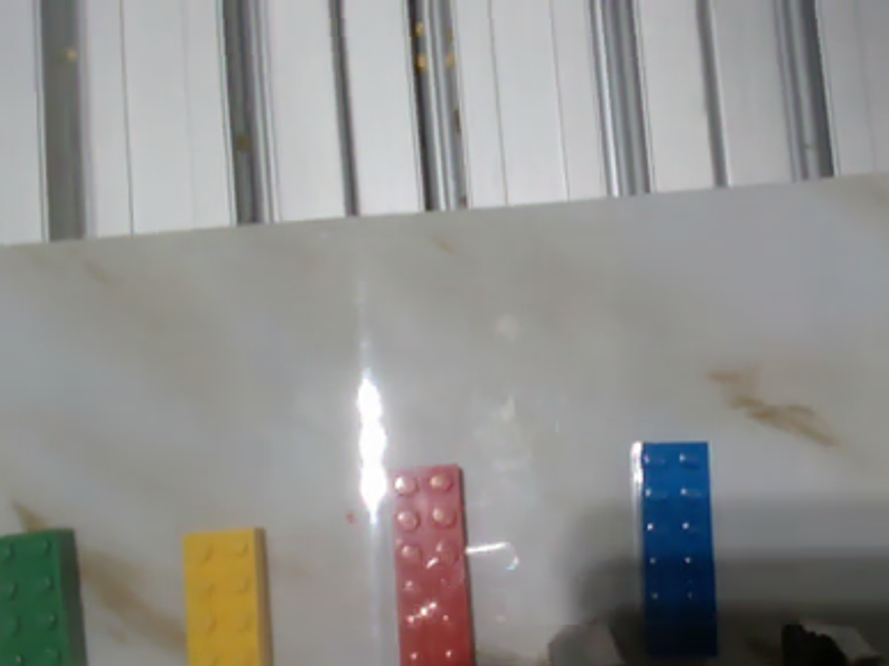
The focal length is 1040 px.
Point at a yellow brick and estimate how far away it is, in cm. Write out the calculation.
Location: (226, 589)
Edges: (186, 605), (266, 601)
Apparent span = sqrt((266 - 186)**2 + (605 - 601)**2) = 80 px
True span ~ 1.8 cm
Depth = focal length * true span / apparent span = 1040 * 1.8 / 80 = 23.4 cm
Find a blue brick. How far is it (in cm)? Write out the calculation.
Location: (676, 524)
Edges: (671, 445), (682, 658)
Apparent span = sqrt((682 - 671)**2 + (658 - 445)**2) = 213 px
True span ~ 4.8 cm
Depth = focal length * true span / apparent span = 1040 * 4.8 / 213 = 23.4 cm
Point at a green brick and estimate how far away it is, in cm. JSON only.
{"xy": [28, 559], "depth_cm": 23.3}
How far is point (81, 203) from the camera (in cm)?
25.2
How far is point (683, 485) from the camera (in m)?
0.236
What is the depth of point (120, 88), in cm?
25.5
